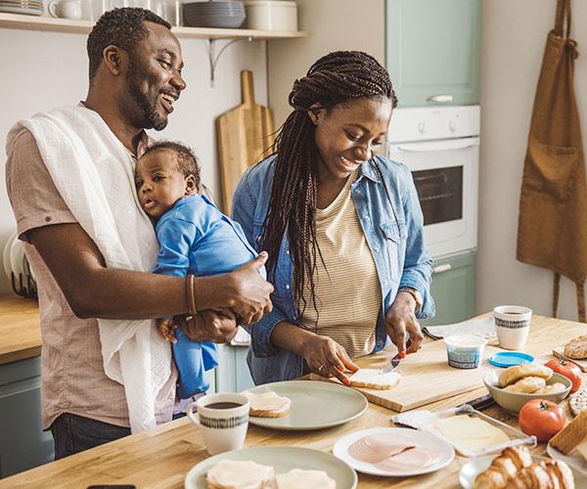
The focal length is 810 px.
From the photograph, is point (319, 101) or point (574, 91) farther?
point (574, 91)

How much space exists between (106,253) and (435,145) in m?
2.30

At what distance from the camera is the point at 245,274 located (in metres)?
1.54

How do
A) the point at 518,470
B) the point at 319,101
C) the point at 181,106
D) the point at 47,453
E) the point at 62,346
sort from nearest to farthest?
the point at 518,470 < the point at 62,346 < the point at 319,101 < the point at 47,453 < the point at 181,106

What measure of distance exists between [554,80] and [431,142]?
59 centimetres

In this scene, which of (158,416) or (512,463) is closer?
(512,463)

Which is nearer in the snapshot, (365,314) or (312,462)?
(312,462)

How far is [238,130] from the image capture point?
3.48 m

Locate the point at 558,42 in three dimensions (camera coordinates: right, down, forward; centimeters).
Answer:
(113, -86, 347)

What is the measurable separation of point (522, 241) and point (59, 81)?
6.96 ft

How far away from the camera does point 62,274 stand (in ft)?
4.75

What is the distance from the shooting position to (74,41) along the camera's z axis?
9.68 ft

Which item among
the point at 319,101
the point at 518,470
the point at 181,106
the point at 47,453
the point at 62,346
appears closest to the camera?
the point at 518,470

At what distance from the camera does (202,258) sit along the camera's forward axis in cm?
160

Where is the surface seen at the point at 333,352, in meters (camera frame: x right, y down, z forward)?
(0.08, 0.22, 1.68)

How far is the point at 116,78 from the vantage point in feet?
5.27

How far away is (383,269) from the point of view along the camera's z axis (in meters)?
1.92

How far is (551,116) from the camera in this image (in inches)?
140

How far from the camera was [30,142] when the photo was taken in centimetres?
148

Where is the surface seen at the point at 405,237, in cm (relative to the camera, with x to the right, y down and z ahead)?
(28, -2, 203)

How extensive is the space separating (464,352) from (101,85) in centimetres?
94

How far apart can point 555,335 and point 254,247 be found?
786mm

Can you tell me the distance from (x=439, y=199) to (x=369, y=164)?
1.69m
